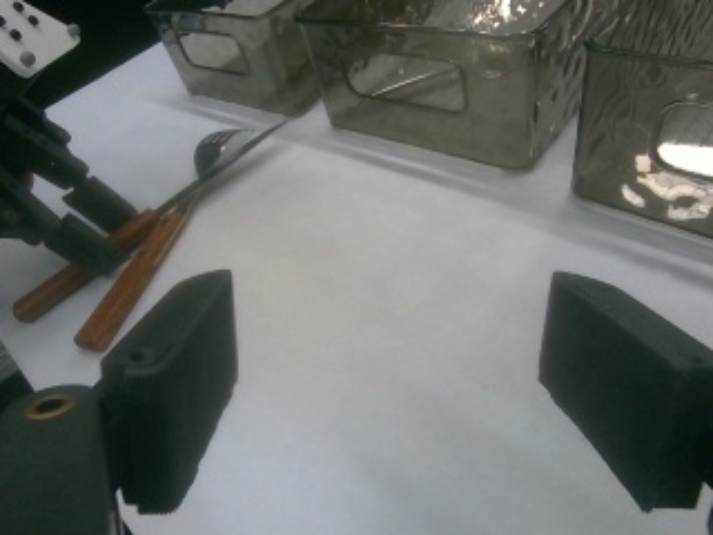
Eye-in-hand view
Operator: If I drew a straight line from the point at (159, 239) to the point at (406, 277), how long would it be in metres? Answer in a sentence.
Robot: The Euclidean distance from the point at (159, 239) to the point at (406, 277) measures 0.151 meters.
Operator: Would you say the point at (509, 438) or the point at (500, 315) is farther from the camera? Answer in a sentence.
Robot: In terms of distance to the camera, between the point at (509, 438) and the point at (500, 315) the larger belongs to the point at (500, 315).
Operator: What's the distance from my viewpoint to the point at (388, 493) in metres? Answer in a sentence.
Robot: The camera is separated from the point at (388, 493) by 0.171 meters.
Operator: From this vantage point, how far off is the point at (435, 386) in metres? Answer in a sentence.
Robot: From the lens, the point at (435, 386) is about 0.195 meters away.
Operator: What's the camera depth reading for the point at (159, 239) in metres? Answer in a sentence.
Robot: The distance between the camera and the point at (159, 239) comes out to 0.285 meters.
